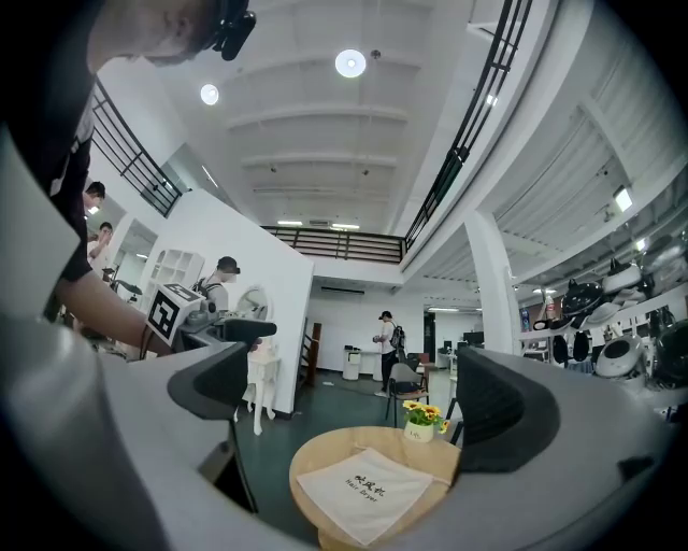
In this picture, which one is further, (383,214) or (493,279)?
(383,214)

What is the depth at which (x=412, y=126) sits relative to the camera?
3.053 metres

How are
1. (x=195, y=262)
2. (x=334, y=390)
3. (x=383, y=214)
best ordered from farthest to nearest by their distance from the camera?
(x=383, y=214), (x=334, y=390), (x=195, y=262)

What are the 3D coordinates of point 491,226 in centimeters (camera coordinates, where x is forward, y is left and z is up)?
(126.7, -140.8, 42.2)

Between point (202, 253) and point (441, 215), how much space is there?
359.5cm

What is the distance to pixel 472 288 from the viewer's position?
11.784 ft

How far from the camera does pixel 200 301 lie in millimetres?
220

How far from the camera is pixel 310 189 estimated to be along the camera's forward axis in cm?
556.5

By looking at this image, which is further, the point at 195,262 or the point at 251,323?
the point at 195,262

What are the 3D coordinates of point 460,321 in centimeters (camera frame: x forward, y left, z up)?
(565.8, -453.4, -207.1)

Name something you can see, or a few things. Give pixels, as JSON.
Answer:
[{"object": "bag", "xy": [368, 492]}]

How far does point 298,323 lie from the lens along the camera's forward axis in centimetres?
189.9

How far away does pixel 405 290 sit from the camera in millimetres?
4656

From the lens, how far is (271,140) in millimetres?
3798

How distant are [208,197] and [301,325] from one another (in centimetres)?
323.9

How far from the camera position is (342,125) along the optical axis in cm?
344.6

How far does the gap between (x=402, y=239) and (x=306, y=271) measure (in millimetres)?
2909

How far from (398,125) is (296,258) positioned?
13.760ft
